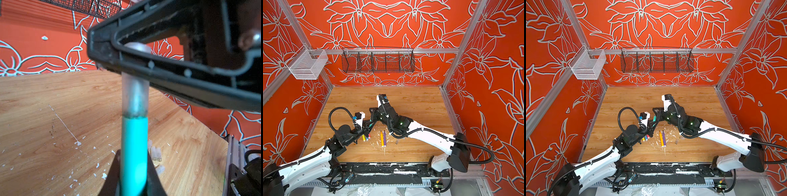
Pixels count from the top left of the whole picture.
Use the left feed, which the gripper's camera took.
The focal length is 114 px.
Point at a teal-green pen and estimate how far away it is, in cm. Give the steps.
Location: (134, 150)
Edges: (121, 134), (147, 134)
Apparent size = 147 - 121 = 26 px
Actual size ≈ 1.4 cm
Depth = focal length · actual size / apparent size = 114 · 1.4 / 26 = 6.1 cm
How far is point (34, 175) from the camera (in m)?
0.233
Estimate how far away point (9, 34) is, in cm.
39.5
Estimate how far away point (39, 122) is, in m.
0.322
